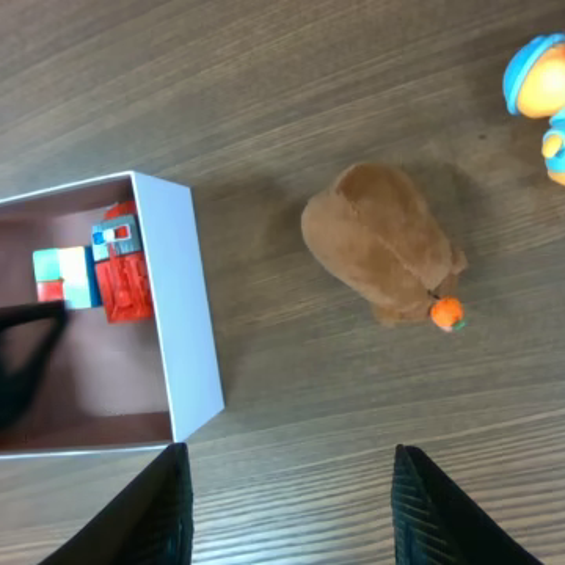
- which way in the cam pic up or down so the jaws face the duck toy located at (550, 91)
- Up.
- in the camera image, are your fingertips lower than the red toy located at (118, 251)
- Yes.
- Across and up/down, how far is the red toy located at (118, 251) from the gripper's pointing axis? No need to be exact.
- Left by 0.13 meters, down by 0.06 meters.
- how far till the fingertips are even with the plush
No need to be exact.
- 0.22 meters.
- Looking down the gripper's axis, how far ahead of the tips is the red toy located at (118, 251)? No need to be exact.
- 0.28 meters.
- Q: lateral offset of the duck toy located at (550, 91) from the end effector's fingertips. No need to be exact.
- Right by 0.16 meters.
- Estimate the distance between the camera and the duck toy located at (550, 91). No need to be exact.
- 0.32 meters.
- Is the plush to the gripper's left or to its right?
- Right.
